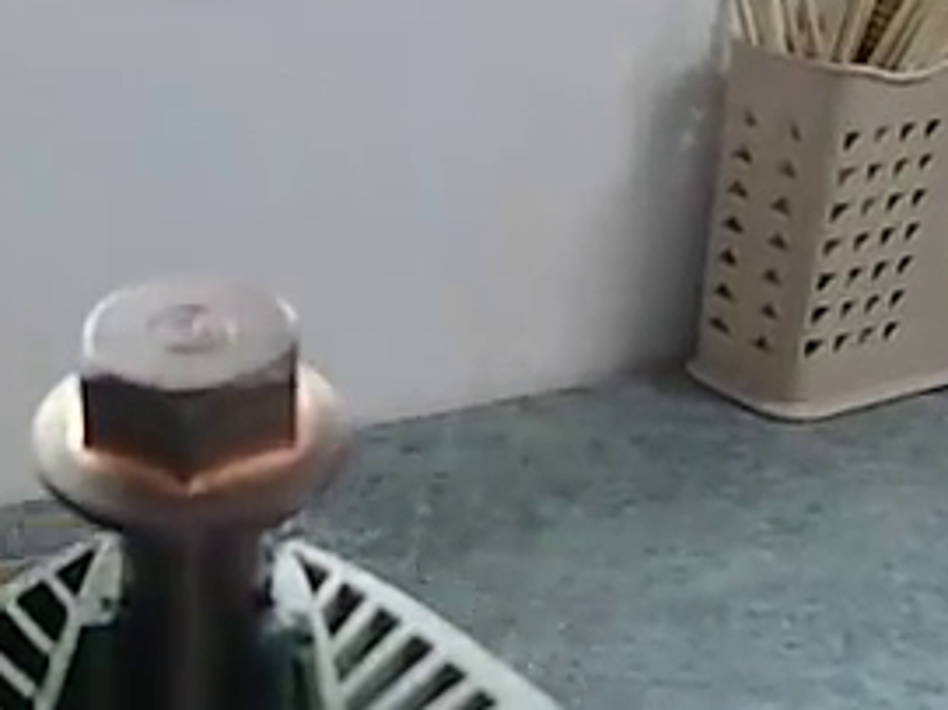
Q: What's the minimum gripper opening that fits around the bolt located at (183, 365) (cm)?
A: ~1.4 centimetres
